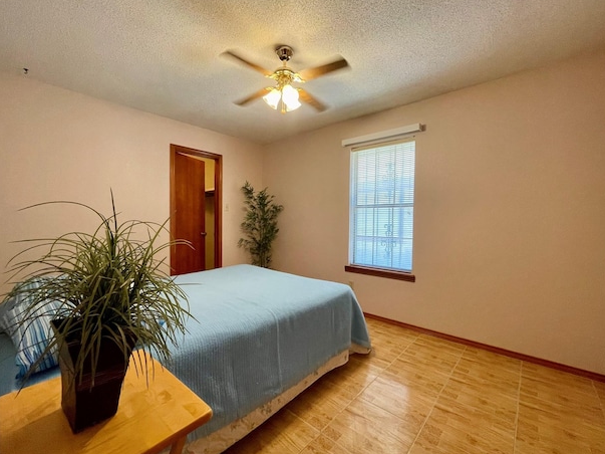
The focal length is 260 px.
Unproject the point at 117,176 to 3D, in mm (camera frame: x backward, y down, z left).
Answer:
(-2871, -550, 2017)

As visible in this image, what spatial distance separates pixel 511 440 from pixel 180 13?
311cm

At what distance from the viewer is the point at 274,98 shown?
1.95 metres

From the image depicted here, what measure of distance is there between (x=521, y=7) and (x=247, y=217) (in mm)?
3630

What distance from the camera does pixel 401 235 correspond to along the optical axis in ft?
9.84

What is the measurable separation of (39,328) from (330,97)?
278cm

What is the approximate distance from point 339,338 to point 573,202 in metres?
2.11

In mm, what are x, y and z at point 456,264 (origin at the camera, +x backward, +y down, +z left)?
(-2586, 376, -1524)

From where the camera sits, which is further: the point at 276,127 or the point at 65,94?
the point at 276,127

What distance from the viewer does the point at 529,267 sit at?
221cm

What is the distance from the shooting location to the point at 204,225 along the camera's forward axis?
3.94 m

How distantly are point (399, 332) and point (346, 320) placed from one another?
1.02 metres

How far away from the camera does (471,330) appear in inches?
98.2

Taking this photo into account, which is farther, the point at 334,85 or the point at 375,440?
the point at 334,85

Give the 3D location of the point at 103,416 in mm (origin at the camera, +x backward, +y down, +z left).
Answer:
(-748, 549, 576)

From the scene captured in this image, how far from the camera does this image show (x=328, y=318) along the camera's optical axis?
195 cm

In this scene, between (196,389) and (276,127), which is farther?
(276,127)

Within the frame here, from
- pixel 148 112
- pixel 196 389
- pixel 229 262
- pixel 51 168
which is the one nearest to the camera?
pixel 196 389

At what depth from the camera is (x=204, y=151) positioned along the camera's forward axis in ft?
12.1

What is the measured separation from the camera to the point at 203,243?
3922 mm

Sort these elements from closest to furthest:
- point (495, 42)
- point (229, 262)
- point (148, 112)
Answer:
point (495, 42) → point (148, 112) → point (229, 262)

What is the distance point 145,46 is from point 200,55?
36 centimetres

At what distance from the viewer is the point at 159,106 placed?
2.96m
